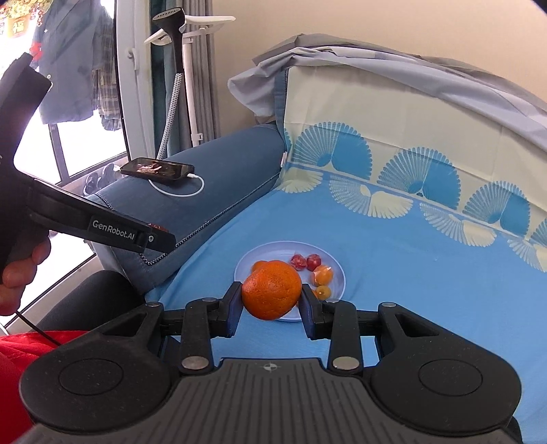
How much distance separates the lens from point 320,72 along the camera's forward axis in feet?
2.257

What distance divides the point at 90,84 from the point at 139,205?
1477 millimetres

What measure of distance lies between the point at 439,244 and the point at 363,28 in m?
0.745

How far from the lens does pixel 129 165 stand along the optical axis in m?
0.482

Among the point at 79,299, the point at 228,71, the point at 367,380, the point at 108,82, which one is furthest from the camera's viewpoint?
the point at 108,82

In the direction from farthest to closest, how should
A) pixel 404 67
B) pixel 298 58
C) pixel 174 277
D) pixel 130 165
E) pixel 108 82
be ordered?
pixel 108 82 → pixel 298 58 → pixel 404 67 → pixel 130 165 → pixel 174 277

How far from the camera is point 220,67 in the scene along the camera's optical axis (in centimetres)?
101.2

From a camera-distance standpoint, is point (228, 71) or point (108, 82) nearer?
point (228, 71)

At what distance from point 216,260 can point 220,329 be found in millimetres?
416

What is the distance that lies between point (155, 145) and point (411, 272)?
106.8cm

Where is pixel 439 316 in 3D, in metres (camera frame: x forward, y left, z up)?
(0.366, -0.300, -0.157)

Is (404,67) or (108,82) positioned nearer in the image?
(404,67)

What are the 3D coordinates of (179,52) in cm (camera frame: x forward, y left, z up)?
(70.1, 32.8, 62.6)

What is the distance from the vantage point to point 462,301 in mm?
385

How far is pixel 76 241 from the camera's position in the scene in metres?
1.080

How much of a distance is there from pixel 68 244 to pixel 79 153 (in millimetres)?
1207

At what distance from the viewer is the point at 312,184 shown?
78.8 cm

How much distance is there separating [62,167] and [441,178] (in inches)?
104.18

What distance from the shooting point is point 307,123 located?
0.756 metres

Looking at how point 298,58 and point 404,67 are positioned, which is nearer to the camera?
point 404,67

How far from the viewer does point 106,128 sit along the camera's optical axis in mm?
1792

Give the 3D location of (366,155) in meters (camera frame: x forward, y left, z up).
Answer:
(0.715, -0.286, 0.223)

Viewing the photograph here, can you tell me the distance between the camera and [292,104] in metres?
0.768
